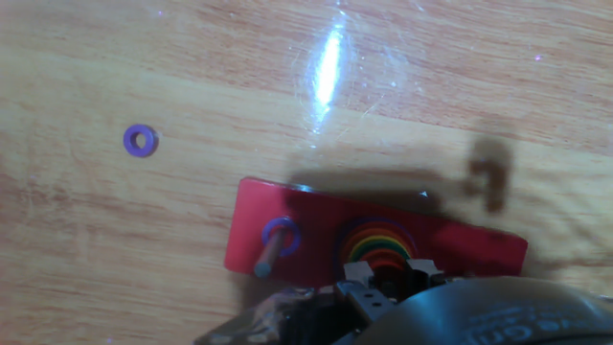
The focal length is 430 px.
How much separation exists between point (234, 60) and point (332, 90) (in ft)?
0.207

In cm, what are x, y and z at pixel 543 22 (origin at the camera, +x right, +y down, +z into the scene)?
(13.7, -9.1, 25.9)

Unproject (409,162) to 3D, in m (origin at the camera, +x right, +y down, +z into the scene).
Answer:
(0.060, -0.008, 0.271)

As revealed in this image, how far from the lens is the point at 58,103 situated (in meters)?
0.272

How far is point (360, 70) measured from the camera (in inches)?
10.44

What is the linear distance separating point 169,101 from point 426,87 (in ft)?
0.522

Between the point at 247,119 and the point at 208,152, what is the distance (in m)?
0.033

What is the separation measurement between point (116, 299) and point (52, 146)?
0.351 feet

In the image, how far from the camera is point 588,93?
0.263 meters

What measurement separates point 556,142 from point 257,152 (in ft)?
0.607

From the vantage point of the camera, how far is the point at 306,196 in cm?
26.9

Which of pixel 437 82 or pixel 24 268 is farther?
pixel 24 268

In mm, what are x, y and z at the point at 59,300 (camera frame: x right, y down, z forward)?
(-167, 83, 288)

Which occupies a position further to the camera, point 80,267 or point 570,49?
point 80,267

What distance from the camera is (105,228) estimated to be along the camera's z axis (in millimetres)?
281

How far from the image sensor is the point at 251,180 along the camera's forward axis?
26.9 centimetres

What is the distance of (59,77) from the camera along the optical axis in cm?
27.0

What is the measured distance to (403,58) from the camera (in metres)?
0.264

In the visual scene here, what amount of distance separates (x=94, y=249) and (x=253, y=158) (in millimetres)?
120

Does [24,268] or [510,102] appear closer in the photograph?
[510,102]

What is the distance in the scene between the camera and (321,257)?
0.897 ft
